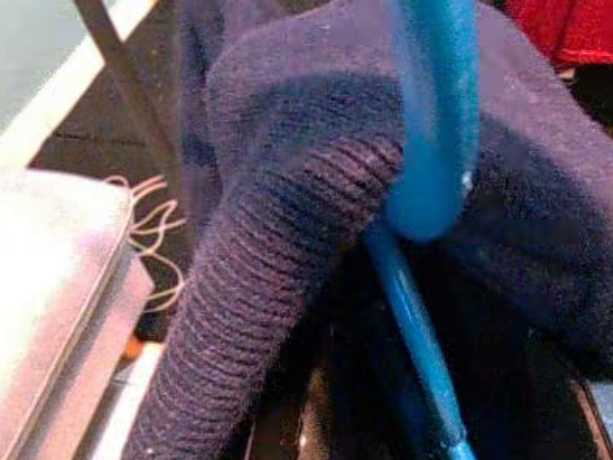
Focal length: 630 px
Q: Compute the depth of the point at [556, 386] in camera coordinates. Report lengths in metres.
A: Around 0.077 metres.
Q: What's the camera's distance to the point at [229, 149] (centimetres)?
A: Around 8.7 centimetres.
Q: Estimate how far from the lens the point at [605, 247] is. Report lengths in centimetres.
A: Around 7.4 centimetres.
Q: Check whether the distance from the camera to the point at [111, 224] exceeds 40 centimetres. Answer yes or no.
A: Yes.
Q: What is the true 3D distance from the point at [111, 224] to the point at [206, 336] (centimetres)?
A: Around 82.5 centimetres.
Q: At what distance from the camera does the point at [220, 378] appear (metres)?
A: Around 0.069 metres.
